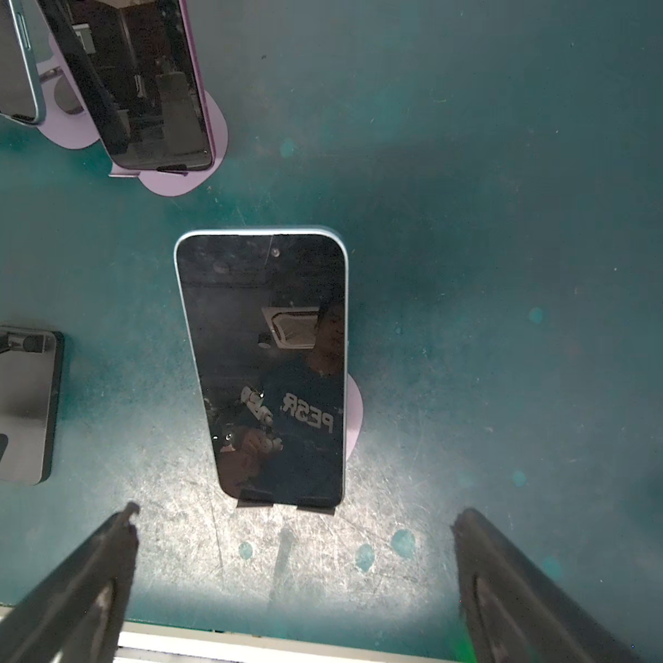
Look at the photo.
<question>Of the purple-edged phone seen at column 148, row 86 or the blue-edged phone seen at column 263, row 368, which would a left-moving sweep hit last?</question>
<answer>The purple-edged phone</answer>
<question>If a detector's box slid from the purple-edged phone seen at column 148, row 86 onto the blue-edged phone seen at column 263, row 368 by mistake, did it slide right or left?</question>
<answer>Right</answer>
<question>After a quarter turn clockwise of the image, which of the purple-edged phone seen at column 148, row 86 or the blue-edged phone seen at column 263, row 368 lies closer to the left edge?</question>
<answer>The blue-edged phone</answer>
